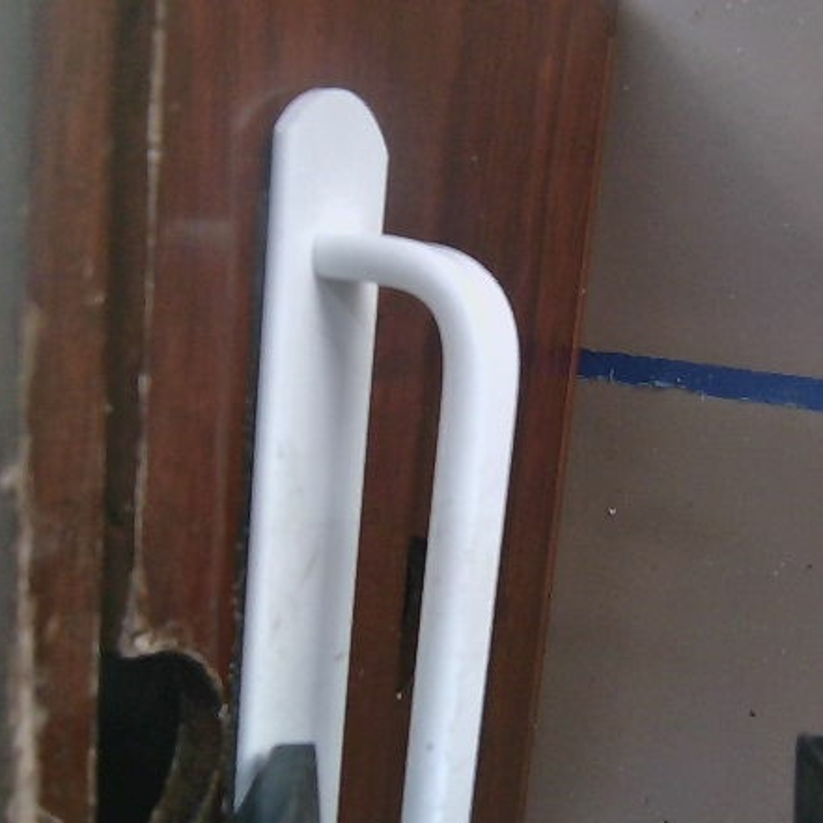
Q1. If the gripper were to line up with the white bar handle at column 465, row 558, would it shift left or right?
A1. Easy: left.

